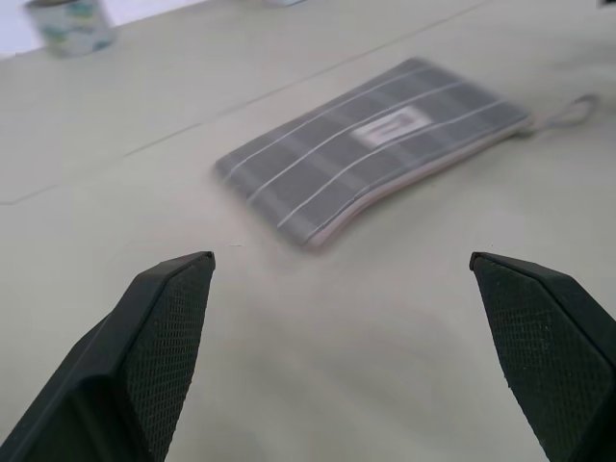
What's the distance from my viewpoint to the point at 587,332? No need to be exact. approximately 6 cm
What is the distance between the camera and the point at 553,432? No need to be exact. approximately 7 cm
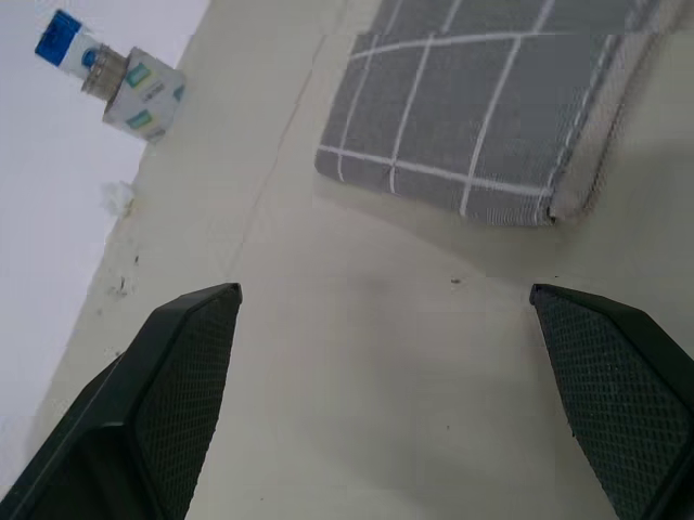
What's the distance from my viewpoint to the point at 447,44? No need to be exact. approximately 15 cm
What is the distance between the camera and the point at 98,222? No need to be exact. approximately 56 cm
